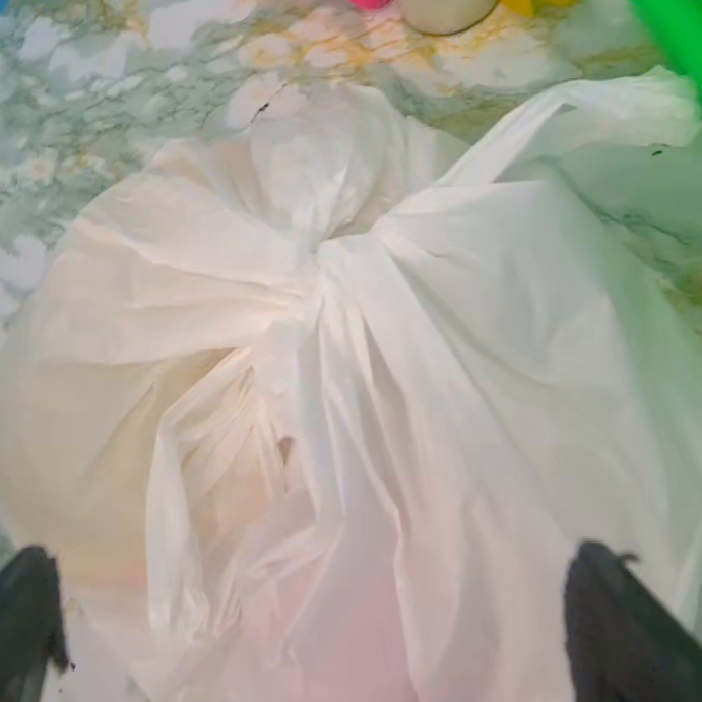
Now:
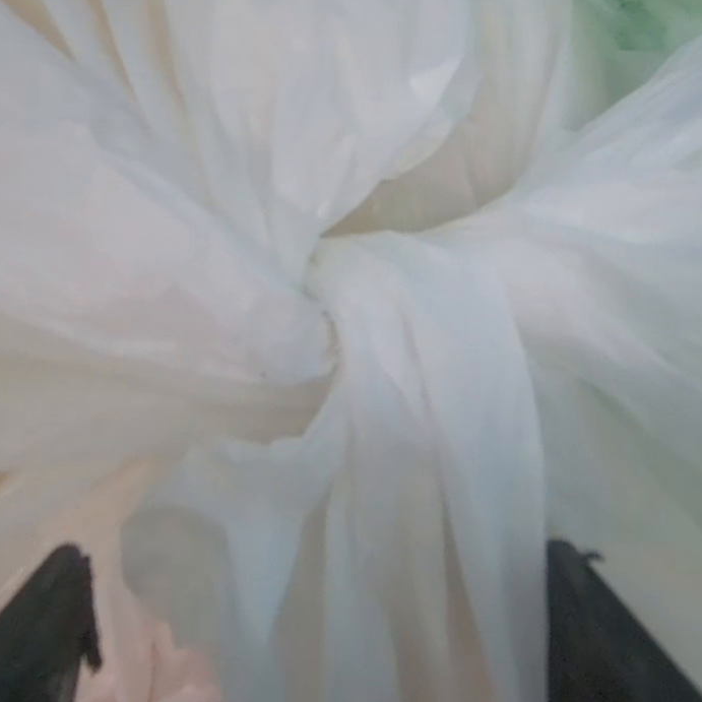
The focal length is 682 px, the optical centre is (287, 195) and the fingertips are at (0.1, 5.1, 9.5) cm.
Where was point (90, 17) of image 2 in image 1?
[230, 185]
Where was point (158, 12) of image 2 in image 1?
[256, 178]
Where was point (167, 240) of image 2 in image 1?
[255, 239]
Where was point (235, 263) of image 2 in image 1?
[279, 242]
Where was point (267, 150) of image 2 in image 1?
[288, 210]
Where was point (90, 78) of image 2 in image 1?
[230, 199]
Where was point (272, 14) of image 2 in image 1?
[287, 169]
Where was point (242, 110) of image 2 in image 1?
[279, 200]
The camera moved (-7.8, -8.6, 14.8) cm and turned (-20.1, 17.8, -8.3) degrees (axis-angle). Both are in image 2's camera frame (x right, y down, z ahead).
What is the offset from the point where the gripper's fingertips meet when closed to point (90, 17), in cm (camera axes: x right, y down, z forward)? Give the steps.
Match in image 1: (230, 185)
Lens distortion: small, but non-square pixels can throw off triangulation
Depth by eye ≈ 11.5 cm
Right of the camera ≈ -3.3 cm
Down from the camera ≈ -2.8 cm
From the fingertips = (right, down, depth) − fingertips = (-3.3, -2.8, 11.5) − (0.1, 5.1, 9.5) = (-3.4, -7.9, 2.0) cm
Would the fingertips close on that exact spot? no
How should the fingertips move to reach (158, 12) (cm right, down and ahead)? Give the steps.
Match in image 1: (256, 178)
Lens distortion: small
Corrected for the turn = (256, 178) rotated by (20.1, -17.8, 8.3) degrees = (43, -108)
Shift in y = -108 − 12 = -120 px
Pixels from centre = -108 − 195 = -303 px
Depth = (focal length × move down − pixels from centre × move ahead) ÷ shift = (682 × (-8.6) − (-303) × 14.8) ÷ (-120) = (-5865.2 − (-4484.4)) ÷ (-120) = -1380.8 ÷ (-120) = 11.5 cm
Right of the camera ≈ -2.2 cm
Down from the camera ≈ -2.9 cm
From the fingertips = (right, down, depth) − fingertips = (-2.2, -2.9, 11.5) − (0.1, 5.1, 9.5) = (-2.3, -8.0, 2.0) cm
Would the fingertips close on that exact spot? no
